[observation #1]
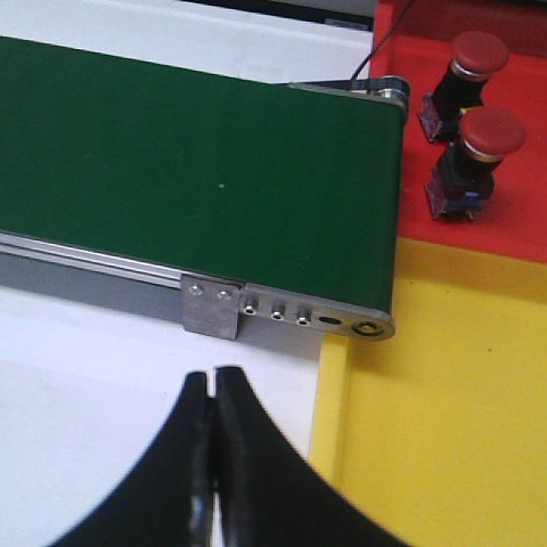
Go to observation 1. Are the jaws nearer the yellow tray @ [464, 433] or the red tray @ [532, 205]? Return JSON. {"value": "yellow tray"}
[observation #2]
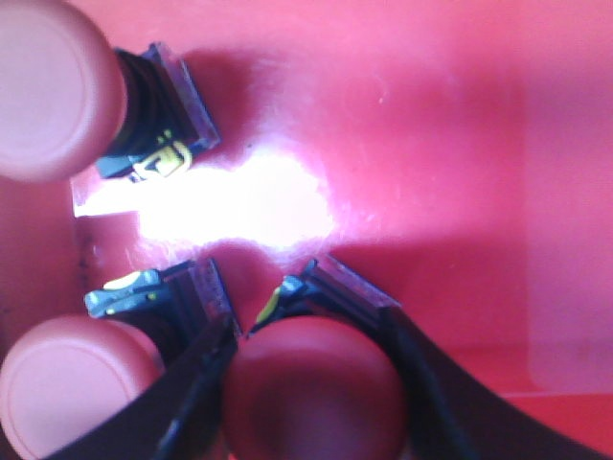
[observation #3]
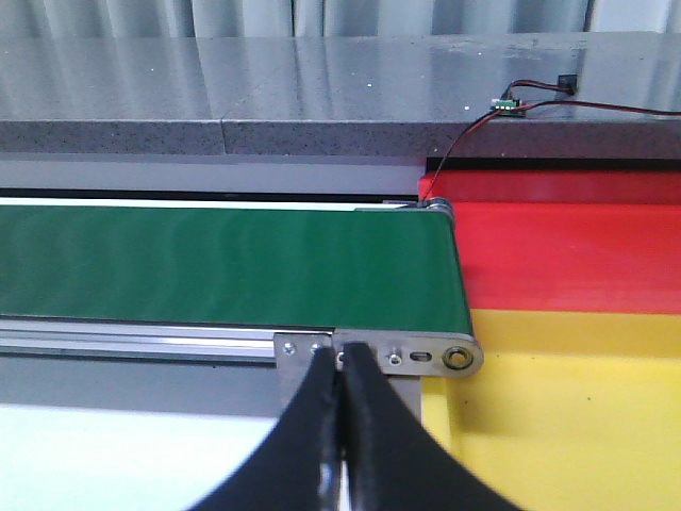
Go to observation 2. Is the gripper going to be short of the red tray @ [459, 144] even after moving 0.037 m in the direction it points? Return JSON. {"value": true}
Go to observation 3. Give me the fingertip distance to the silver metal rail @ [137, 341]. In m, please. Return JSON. {"value_m": 0.22}
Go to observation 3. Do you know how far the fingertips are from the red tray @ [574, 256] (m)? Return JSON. {"value_m": 0.42}
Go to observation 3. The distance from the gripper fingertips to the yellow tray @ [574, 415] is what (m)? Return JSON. {"value_m": 0.25}
